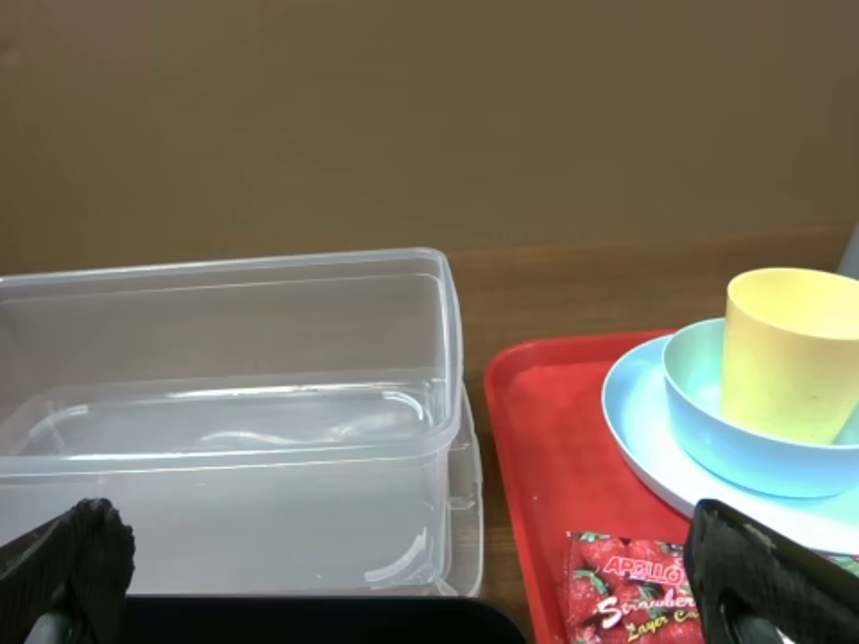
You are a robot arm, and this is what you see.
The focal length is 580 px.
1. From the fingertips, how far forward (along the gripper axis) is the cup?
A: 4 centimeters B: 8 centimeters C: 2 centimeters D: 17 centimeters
D
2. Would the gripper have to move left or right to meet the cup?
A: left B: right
B
